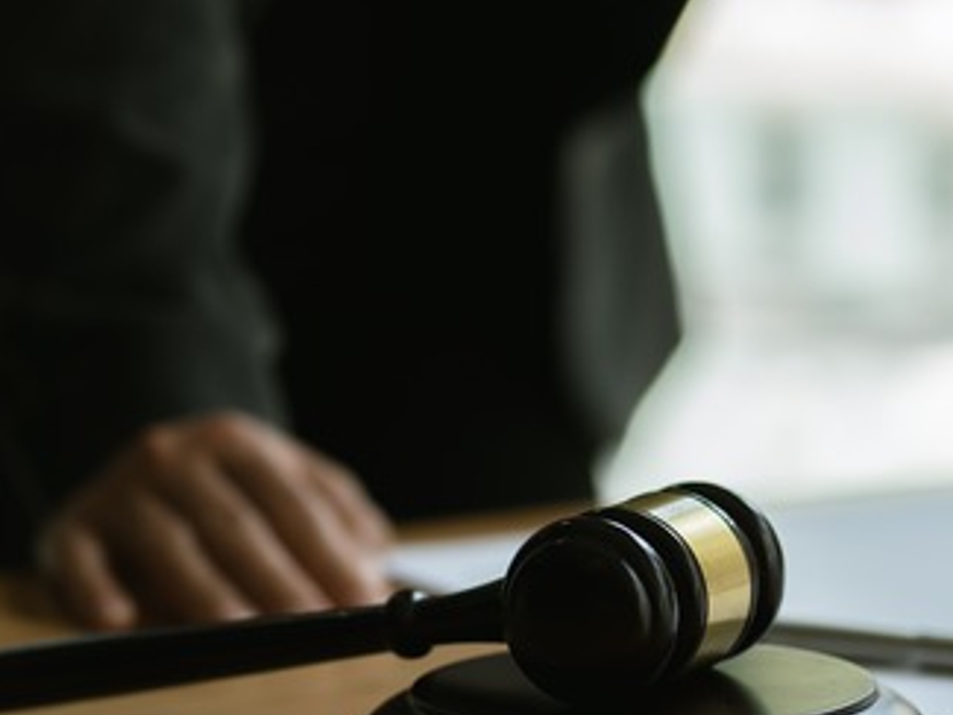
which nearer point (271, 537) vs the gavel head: gavel head
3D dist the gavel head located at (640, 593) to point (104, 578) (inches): 10.1
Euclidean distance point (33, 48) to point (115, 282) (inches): 2.5
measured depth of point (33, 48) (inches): 48.6
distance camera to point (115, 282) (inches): 47.9
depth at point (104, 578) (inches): 45.0
